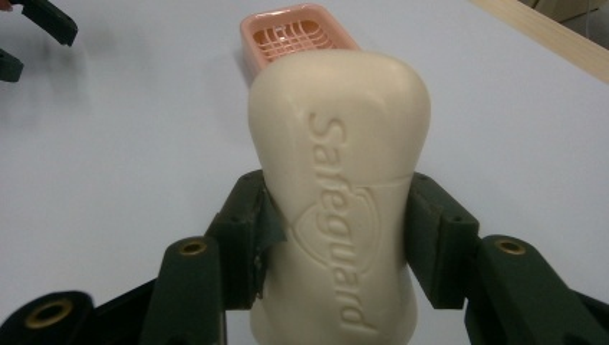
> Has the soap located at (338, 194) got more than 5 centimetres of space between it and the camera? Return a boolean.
True
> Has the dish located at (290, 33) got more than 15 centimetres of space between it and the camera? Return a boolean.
True
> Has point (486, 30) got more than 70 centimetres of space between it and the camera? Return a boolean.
False
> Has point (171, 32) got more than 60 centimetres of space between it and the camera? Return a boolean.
False
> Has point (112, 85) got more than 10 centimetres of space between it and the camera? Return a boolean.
True
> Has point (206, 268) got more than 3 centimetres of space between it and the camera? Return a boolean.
True
